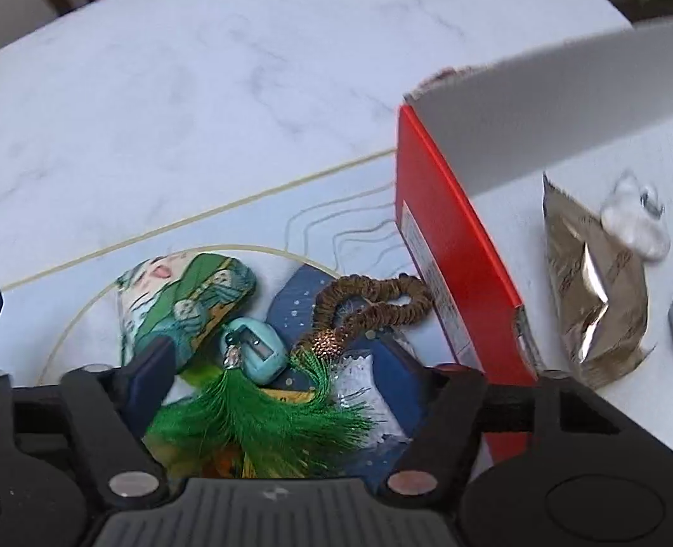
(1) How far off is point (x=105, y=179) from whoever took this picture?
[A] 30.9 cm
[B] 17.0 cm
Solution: A
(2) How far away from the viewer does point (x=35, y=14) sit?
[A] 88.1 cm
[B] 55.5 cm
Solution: A
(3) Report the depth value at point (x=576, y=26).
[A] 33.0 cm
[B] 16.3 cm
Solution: A
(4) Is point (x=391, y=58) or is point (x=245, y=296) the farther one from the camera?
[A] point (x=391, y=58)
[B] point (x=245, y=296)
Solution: A
